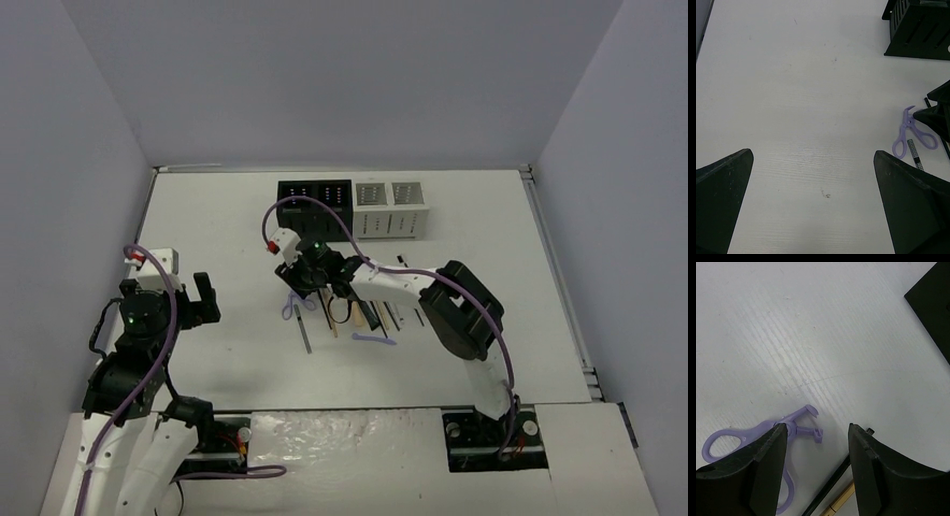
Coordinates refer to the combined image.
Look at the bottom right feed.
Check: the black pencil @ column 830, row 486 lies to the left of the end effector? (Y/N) N
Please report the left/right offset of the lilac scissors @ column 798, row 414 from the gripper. Left by 0.016 m
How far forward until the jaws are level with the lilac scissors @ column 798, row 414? Approximately 0.030 m
